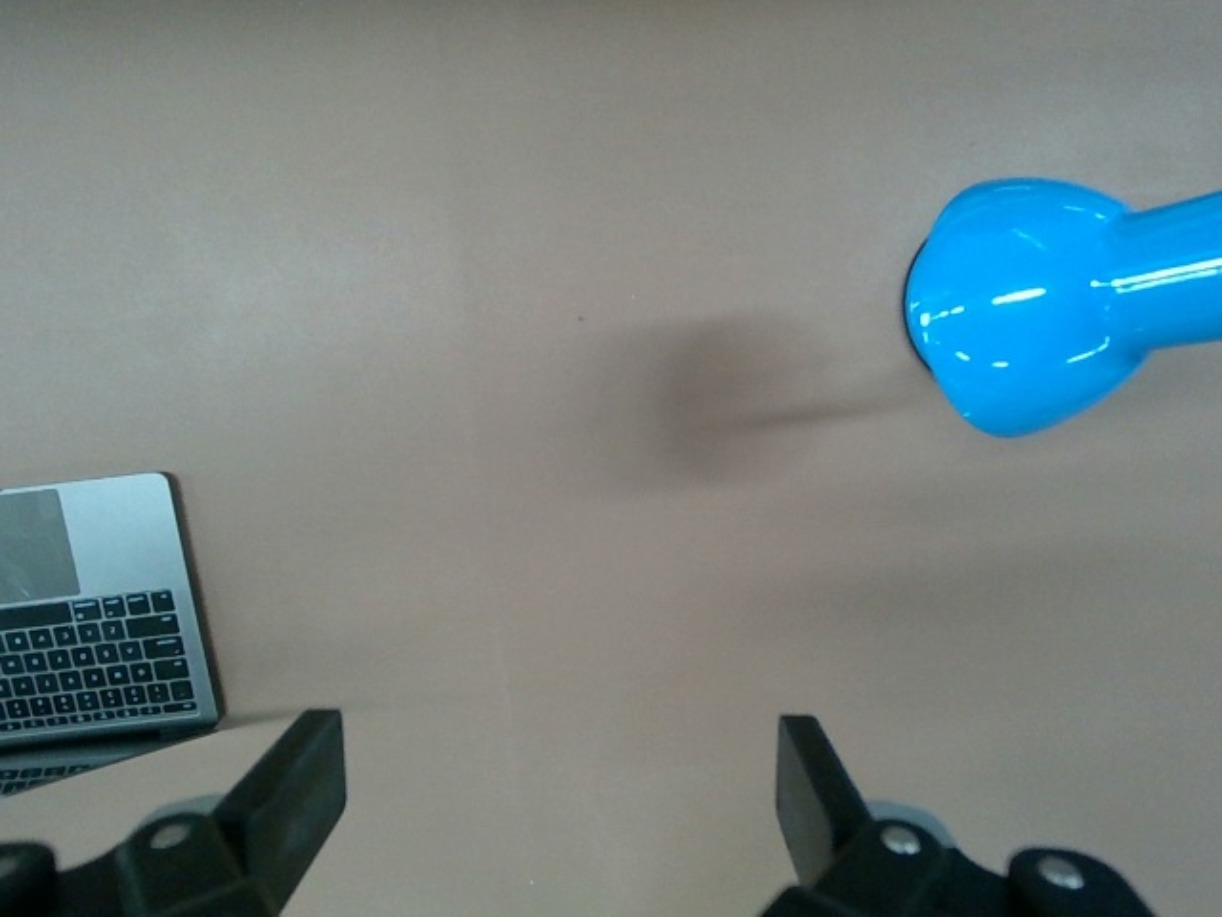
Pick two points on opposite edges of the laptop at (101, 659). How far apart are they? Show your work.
True size ≈ 22.3 cm
Edge pixels: (81, 482), (113, 761)
Apparent size = sqrt((113 - 81)^2 + (761 - 482)^2) = 281 px
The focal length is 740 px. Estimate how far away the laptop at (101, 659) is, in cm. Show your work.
Depth = focal length * true size / apparent size = 740 * 22.3 / 281 = 58.7 cm
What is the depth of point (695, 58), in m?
0.526
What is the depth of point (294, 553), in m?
0.574
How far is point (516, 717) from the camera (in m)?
0.594
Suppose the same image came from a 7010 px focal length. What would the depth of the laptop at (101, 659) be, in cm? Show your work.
Depth = focal length * true size / apparent size = 7010 * 22.3 / 281 = 556.3 cm
